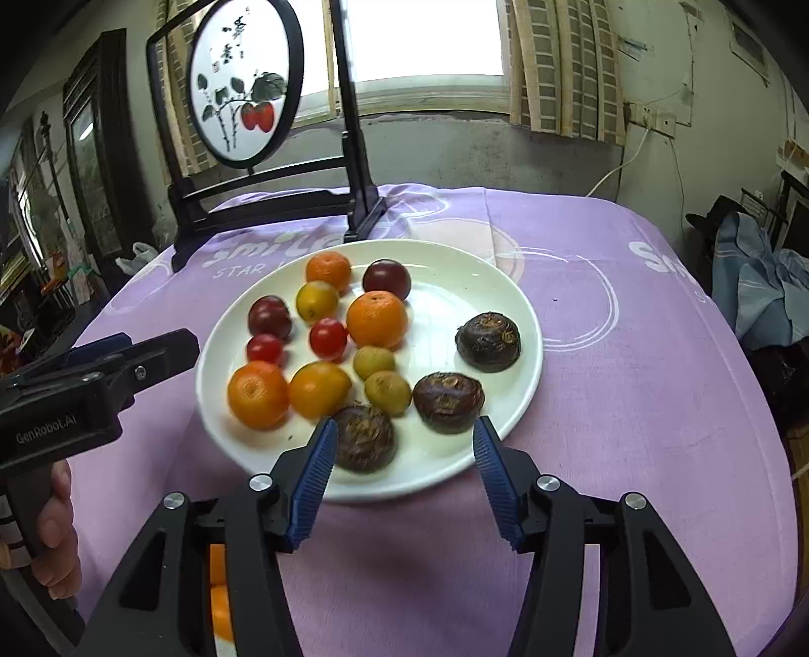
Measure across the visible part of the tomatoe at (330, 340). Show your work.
Physical size: about 2.8 cm
Opposite edges: (310, 330), (345, 347)
Size in pixels = sqrt((345 - 310)^2 + (347 - 330)^2) = 39 px
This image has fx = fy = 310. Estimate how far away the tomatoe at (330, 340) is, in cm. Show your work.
Depth = focal length * physical size / size in pixels = 310 * 2.8 / 39 = 22.3 cm
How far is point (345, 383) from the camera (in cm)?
18.2
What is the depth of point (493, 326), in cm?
20.4
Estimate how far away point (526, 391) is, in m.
0.16
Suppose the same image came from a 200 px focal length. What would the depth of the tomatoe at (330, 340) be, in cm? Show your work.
Depth = focal length * physical size / size in pixels = 200 * 2.8 / 39 = 14.4 cm
